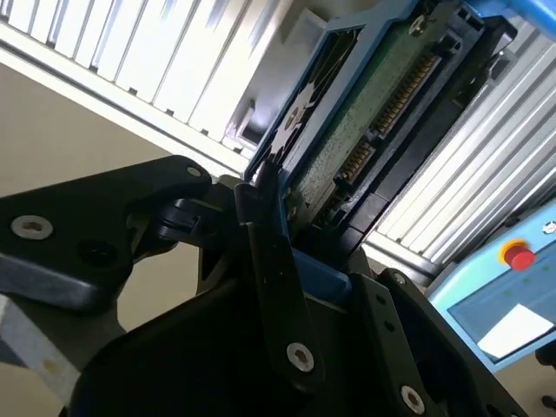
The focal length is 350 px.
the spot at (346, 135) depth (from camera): 4.7 in
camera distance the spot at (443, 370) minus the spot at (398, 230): -13.5 in
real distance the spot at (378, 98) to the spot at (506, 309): 19.0 in
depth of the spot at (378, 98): 4.4 in
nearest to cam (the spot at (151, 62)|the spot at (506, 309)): the spot at (151, 62)
